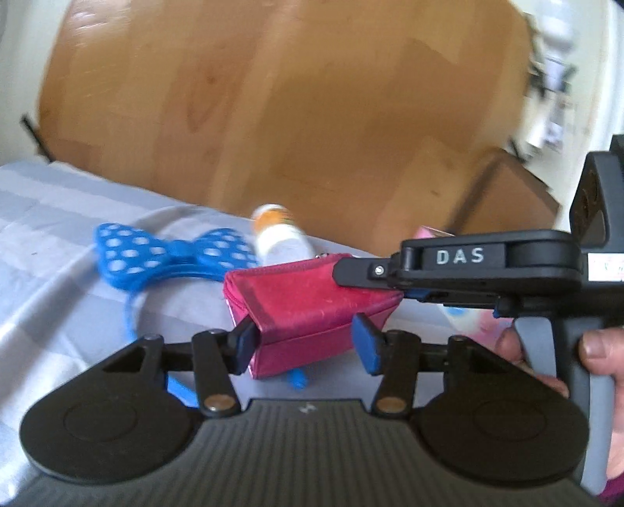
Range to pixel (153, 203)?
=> 33.2 centimeters
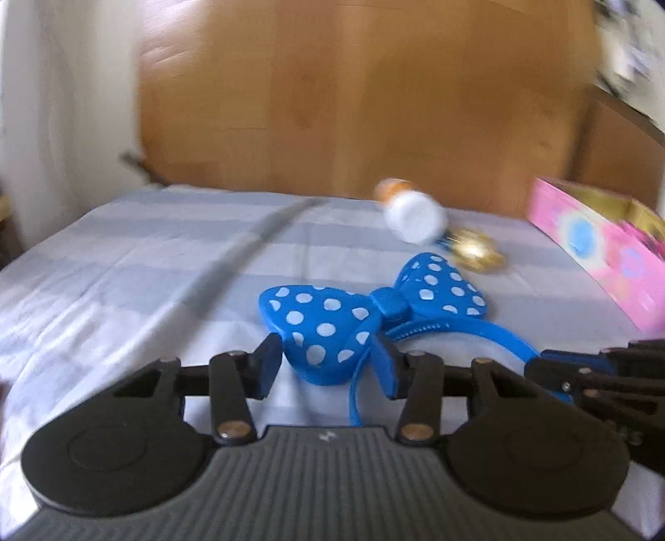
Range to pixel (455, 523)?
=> 3.5 centimeters
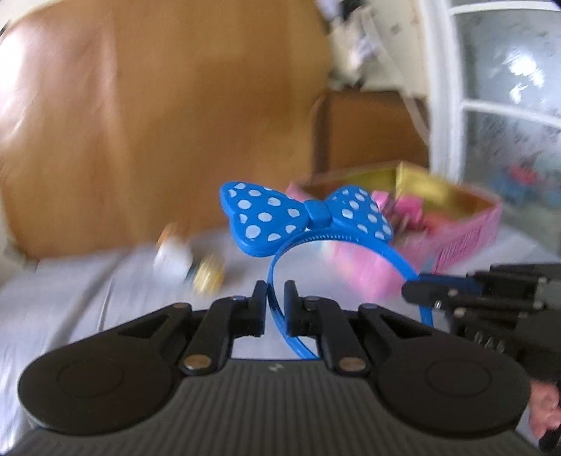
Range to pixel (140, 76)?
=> 34.3 centimeters
